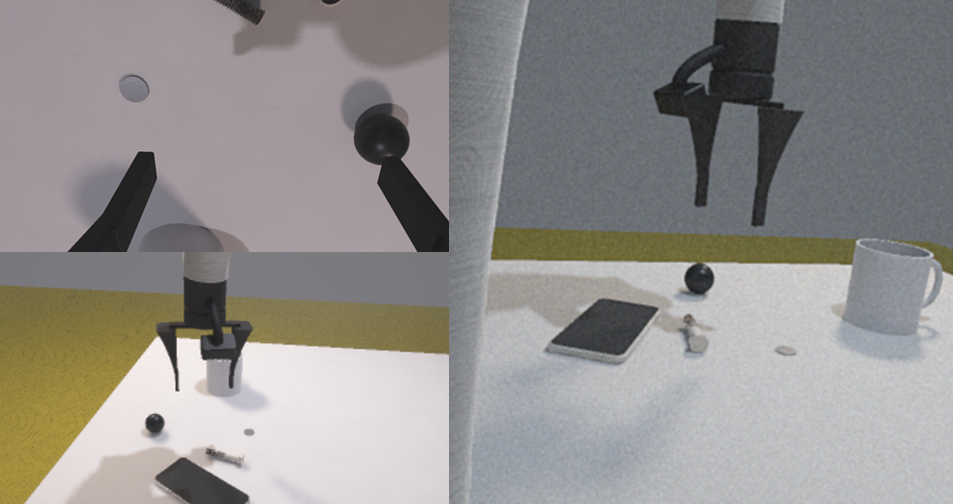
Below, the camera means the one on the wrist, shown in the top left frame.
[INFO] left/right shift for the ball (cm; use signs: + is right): 9
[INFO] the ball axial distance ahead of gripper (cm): 9
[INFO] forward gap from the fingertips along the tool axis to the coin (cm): 12
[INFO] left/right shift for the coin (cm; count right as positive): -10
